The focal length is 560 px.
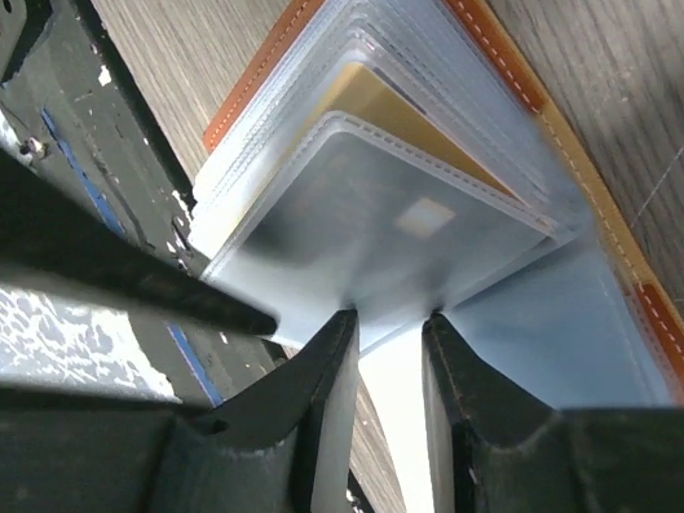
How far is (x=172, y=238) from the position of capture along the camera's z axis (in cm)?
24.4

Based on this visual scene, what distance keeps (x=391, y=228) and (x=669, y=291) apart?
6.2 cm

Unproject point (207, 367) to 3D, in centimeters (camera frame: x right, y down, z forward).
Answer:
(-6.3, 5.3, 27.3)

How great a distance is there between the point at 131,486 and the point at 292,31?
5.55 inches

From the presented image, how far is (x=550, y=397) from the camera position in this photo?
0.407 ft

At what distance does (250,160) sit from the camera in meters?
0.135

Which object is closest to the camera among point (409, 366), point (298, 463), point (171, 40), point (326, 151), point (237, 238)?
point (298, 463)

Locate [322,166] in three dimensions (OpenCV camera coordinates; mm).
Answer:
(-3, -16, 102)

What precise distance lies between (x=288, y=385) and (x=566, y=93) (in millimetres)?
81

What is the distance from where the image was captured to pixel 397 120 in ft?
0.346

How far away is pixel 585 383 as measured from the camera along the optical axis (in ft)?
0.389

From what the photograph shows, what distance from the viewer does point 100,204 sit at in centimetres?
27.1

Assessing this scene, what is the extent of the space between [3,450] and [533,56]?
4.47 inches

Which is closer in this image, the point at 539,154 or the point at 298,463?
the point at 298,463

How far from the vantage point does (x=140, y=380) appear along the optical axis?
329 mm

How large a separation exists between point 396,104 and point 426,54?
1.5 cm

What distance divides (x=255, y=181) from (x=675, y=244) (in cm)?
9.2

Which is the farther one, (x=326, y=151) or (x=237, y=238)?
(x=237, y=238)

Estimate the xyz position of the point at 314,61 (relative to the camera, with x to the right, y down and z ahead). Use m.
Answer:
(-0.005, -0.041, 0.118)

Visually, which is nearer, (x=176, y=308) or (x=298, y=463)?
(x=298, y=463)

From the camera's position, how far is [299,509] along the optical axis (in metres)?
0.065

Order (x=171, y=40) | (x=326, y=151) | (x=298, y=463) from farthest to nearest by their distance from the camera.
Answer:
1. (x=171, y=40)
2. (x=326, y=151)
3. (x=298, y=463)

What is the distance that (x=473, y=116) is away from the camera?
0.109 m
